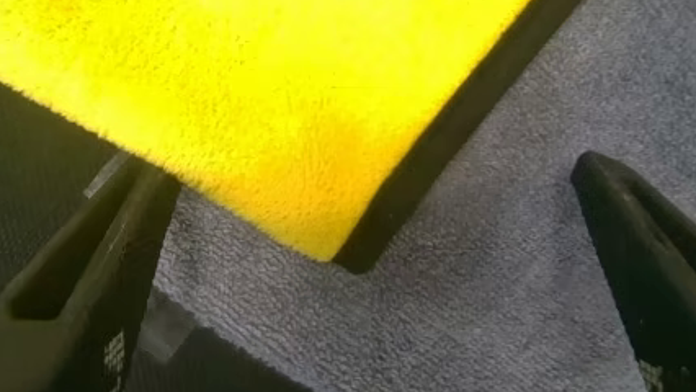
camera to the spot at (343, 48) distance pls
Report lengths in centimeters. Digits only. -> 11
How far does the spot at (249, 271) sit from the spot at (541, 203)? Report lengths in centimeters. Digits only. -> 8
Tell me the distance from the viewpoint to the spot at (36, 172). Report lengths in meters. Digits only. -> 0.13
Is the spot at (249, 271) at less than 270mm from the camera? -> yes
